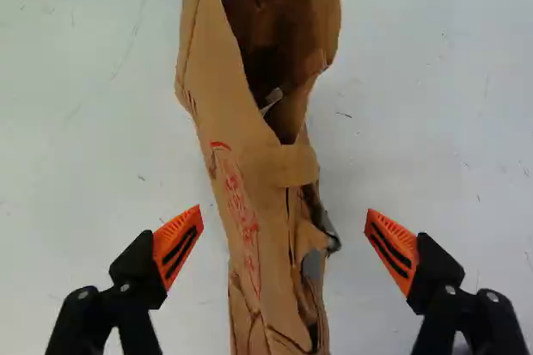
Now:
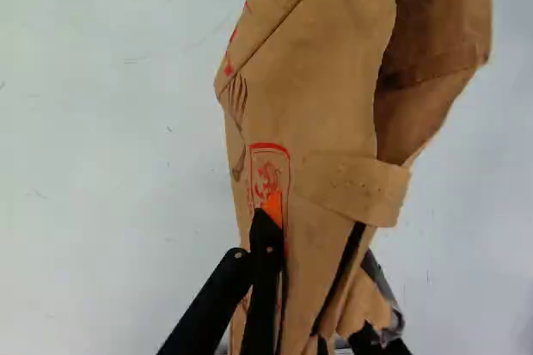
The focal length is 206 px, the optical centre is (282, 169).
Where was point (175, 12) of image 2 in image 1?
[83, 34]
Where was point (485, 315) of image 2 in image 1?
out of view
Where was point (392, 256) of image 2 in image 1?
[497, 221]
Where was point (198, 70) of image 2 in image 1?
[138, 90]
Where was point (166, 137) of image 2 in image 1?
[143, 187]
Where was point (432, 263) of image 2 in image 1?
out of view
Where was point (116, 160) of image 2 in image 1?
[106, 236]
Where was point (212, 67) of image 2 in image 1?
[153, 78]
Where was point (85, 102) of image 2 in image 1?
[47, 187]
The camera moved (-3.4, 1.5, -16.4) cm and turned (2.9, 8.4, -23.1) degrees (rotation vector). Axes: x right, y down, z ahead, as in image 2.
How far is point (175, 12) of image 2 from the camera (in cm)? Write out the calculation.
Match in image 1: (83, 34)
Lens distortion: too large to triangulate
Estimated depth ≈ 50.5 cm
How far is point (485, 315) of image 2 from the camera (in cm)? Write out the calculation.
Match in image 1: out of view, so can't triangulate
Estimated depth ≈ 65.8 cm
